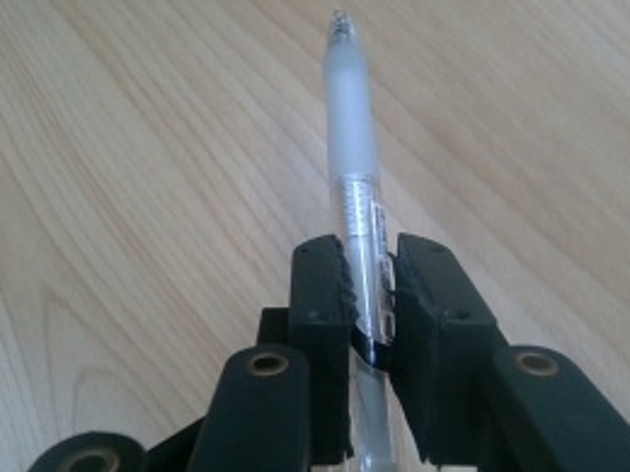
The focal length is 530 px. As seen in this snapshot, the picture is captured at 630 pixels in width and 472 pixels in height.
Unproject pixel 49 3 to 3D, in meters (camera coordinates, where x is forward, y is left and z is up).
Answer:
(0.224, 0.112, 0.098)

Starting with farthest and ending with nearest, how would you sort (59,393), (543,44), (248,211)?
(543,44)
(248,211)
(59,393)

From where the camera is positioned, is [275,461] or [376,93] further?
[376,93]

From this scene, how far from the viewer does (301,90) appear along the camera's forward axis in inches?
7.47

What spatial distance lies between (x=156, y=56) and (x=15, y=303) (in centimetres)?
10.4

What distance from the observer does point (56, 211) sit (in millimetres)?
175

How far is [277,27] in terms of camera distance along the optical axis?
0.21 metres

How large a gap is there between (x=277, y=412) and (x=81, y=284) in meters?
0.12

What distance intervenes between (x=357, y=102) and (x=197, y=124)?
95mm

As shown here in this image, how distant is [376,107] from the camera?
0.18 meters

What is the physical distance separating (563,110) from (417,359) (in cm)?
13.3

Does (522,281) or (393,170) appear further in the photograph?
(393,170)

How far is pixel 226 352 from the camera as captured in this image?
14.7 cm

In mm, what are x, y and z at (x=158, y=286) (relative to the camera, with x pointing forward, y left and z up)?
(159, 47, -15)

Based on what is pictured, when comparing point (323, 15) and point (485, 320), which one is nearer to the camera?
point (485, 320)

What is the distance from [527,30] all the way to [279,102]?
9.6 centimetres

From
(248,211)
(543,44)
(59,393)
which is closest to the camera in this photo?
(59,393)

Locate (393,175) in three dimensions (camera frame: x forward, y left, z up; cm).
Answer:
(17.0, -2.5, 1.9)

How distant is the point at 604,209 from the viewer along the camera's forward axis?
0.16m

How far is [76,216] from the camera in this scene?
173 millimetres

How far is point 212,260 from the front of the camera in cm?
16.1

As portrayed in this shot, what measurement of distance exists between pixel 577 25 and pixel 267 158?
0.411 feet

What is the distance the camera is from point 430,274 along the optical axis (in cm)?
8.5
